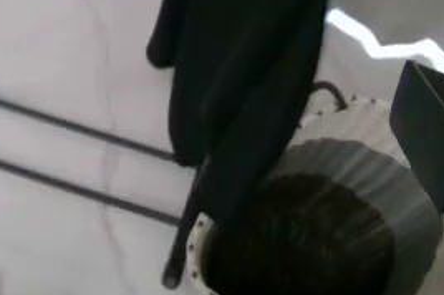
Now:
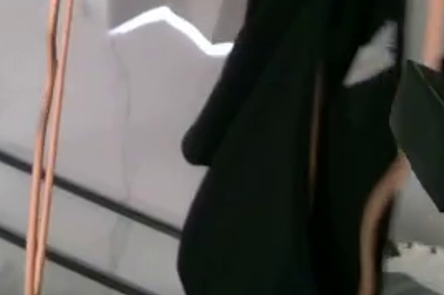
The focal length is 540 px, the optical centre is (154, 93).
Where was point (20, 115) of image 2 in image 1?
[10, 70]
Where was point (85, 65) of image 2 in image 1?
[65, 19]
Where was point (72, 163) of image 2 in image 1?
[61, 103]
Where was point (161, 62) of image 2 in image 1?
[134, 12]
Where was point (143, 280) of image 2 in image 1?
[136, 197]
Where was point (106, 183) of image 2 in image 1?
[94, 117]
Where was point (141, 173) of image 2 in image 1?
[125, 106]
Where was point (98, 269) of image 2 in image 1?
[94, 190]
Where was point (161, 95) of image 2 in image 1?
[137, 40]
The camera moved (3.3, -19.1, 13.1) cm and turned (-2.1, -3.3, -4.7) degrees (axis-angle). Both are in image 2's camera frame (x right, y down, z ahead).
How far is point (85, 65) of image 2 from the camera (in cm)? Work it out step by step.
In image 1: (65, 19)
Lens distortion: small
With the camera's turn undone = (65, 19) rotated by (2.1, 3.3, 4.7) degrees = (103, -6)
Disparity in y = -6 - 65 = -71 px
Pixels from centre = -6 - 93 = -99 px
Depth = (focal length * move down - pixels from centre * move ahead) / disparity = (540 * (-19.1) - (-99) * 13.1) / (-71) = (-10314 - (-1296.9)) / (-71) = -9017.1 / (-71) = 127.0 cm
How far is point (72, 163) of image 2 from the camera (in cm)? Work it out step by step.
In image 1: (61, 103)
Lens distortion: small
With the camera's turn undone = (61, 103) rotated by (2.1, 3.3, 4.7) degrees = (93, 77)
Disparity in y = 77 - 163 = -86 px
Pixels from centre = 77 - 93 = -16 px
Depth = (focal length * move down - pixels from centre * move ahead) / disparity = (540 * (-19.1) - (-16) * 13.1) / (-86) = (-10314 - (-209.6)) / (-86) = -10104.4 / (-86) = 117.5 cm
